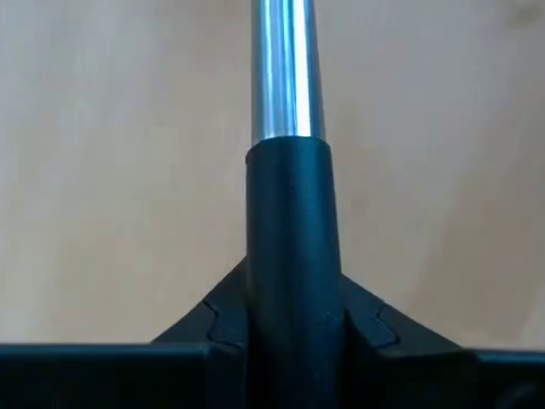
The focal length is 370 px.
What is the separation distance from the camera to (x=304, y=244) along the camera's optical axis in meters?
0.072

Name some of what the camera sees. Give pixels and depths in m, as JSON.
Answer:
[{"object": "shiny metal shaft", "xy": [284, 68], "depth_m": 0.085}]

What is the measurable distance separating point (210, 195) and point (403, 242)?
0.289 feet

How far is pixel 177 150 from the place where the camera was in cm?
16.9

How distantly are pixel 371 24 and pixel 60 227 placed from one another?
0.173 metres

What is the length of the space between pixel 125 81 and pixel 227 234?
0.087 metres

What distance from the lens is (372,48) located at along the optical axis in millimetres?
158

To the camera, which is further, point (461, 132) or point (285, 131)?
point (461, 132)

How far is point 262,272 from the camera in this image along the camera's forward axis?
73mm

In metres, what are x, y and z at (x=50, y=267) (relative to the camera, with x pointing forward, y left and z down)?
(0.180, 0.114, 0.032)

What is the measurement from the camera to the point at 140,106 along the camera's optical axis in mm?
169

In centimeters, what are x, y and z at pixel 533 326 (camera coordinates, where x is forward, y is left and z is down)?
(16.2, -11.0, 5.2)

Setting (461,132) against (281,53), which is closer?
(281,53)

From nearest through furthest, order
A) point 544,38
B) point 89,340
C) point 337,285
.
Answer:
1. point 337,285
2. point 544,38
3. point 89,340

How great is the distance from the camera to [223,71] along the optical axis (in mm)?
164

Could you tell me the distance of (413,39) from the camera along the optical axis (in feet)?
0.514

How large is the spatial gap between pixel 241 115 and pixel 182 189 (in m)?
0.044

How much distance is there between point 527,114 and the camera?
0.155 m
